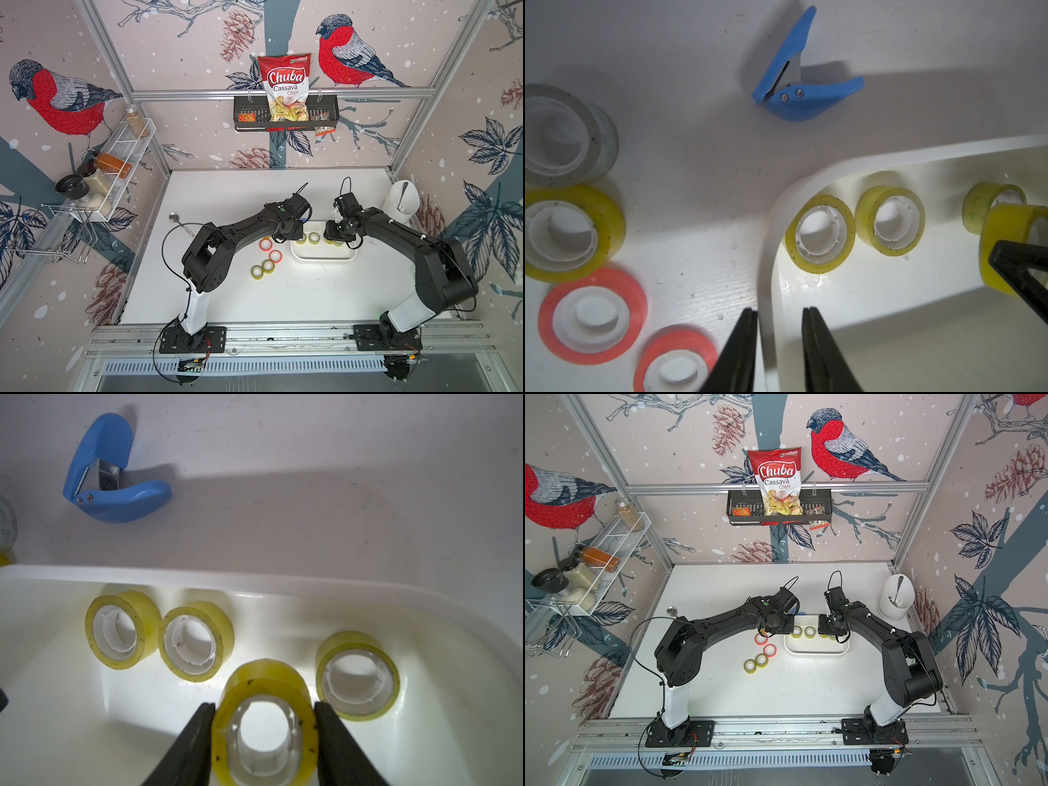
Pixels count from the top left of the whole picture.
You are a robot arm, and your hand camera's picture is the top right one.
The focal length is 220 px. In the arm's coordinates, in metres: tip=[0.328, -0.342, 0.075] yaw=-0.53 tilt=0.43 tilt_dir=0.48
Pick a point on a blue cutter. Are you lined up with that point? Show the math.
Blue cutter: pixel (797, 84)
Spot straight below the gripper: (762, 260)
Error right in the picture: about 0.018 m
Error up in the picture: about 0.103 m
Picture right, in the arm's axes = (cos(yaw), sin(yaw)) = (cos(-0.53), sin(-0.53)) = (0.863, -0.506)
Picture up, in the arm's axes = (-sin(yaw), cos(yaw)) = (0.506, 0.863)
Move = error right * picture right + error up * picture up = 0.018 * (0.863, -0.506) + 0.103 * (0.506, 0.863) = (0.068, 0.080) m
Target = tip + move = (0.328, -0.342) + (0.068, 0.080) = (0.396, -0.262) m
Length of the move = sqrt(0.068^2 + 0.080^2) = 0.105 m
Lined up (within 0.02 m)? 0.105 >= 0.02, so no
